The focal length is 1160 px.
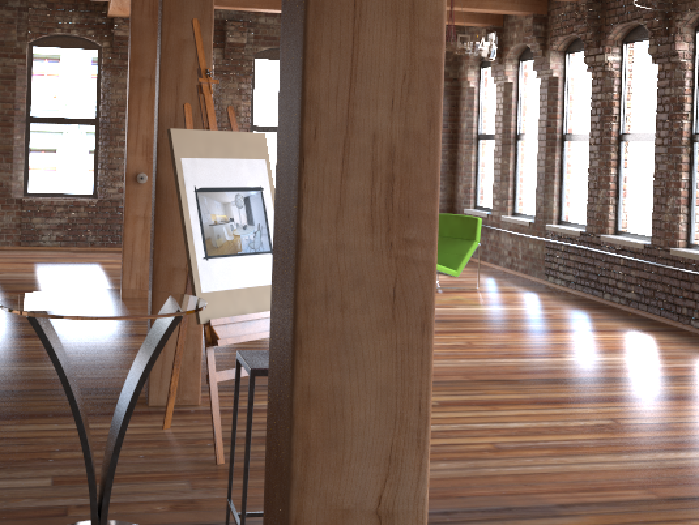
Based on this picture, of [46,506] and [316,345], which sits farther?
[46,506]

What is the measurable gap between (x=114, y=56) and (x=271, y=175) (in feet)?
32.3

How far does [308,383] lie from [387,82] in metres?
0.62

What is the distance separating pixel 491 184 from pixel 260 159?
9.75 m

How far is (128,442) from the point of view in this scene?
19.4 feet

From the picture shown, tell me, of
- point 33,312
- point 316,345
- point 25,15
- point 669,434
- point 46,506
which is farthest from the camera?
point 25,15

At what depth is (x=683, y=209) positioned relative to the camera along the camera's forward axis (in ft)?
34.2

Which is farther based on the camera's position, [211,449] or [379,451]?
[211,449]

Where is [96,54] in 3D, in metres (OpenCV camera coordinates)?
(-3.39, -2.79, 15.50)

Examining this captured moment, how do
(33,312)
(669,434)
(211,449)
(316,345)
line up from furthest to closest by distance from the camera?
(669,434) → (211,449) → (33,312) → (316,345)

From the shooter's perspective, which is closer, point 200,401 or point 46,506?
point 46,506

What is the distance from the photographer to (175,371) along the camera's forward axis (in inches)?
241

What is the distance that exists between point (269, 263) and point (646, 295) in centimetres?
588

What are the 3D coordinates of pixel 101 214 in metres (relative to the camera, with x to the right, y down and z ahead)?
(-3.29, -0.64, 15.57)

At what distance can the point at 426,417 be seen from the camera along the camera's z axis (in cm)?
239

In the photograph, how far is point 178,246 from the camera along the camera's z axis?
21.7 feet

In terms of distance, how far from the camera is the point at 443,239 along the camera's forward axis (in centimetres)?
1280

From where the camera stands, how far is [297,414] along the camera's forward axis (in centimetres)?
232

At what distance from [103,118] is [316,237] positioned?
1370 cm

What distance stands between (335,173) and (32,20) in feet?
45.1

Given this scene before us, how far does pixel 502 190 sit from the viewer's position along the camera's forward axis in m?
14.8

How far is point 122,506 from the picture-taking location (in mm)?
4918

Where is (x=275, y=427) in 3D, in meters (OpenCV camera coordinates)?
(-0.16, 0.35, 2.49)
